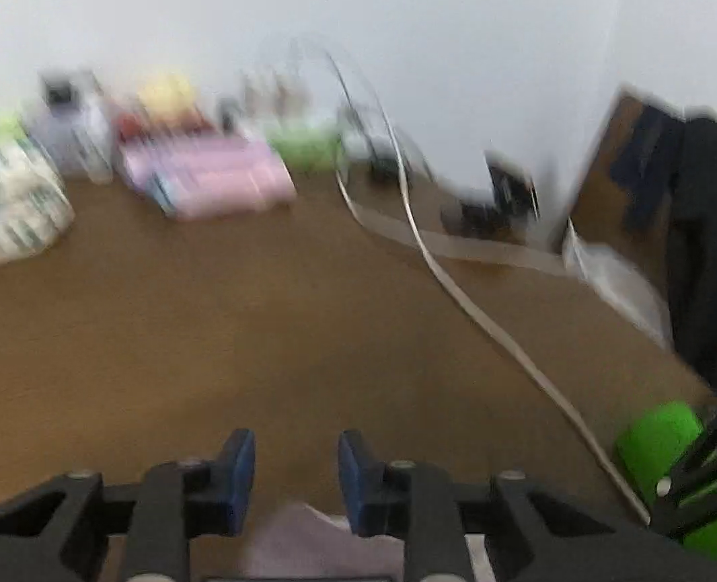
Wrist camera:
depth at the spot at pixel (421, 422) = 28.4 centimetres
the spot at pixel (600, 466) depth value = 28.0 centimetres
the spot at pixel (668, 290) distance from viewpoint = 66.0 centimetres
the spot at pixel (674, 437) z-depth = 26.6 centimetres
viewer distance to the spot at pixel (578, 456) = 28.3 centimetres
